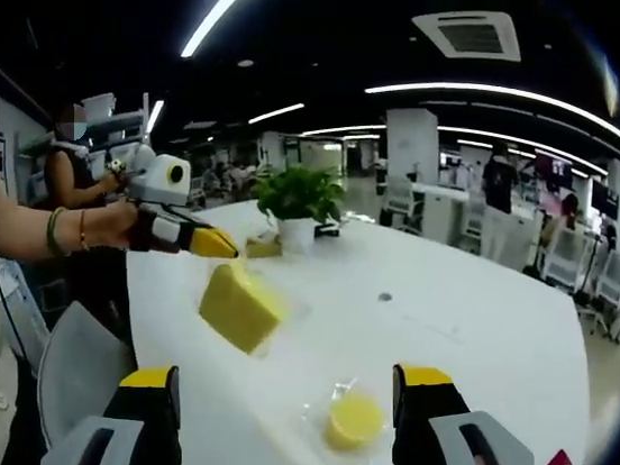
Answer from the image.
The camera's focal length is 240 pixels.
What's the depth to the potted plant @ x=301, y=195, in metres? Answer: 0.807
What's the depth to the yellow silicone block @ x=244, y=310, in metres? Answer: 0.241
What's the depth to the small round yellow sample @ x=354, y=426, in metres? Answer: 0.252
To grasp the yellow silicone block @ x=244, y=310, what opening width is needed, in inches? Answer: 3.4
